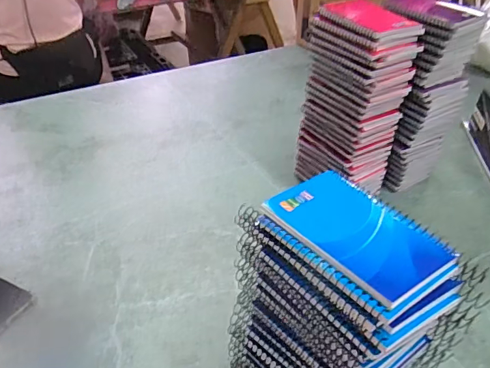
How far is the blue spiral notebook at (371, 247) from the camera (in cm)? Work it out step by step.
Edges: (285, 189), (422, 293)
True span ≈ 13.0 cm
Span in pixels = √((422 − 285)² + (293 − 189)²) = 172 px
Focal length ≈ 440 px
Depth = focal length × true span ÷ span in pixels = 440 × 13.0 ÷ 172 = 33.3 cm
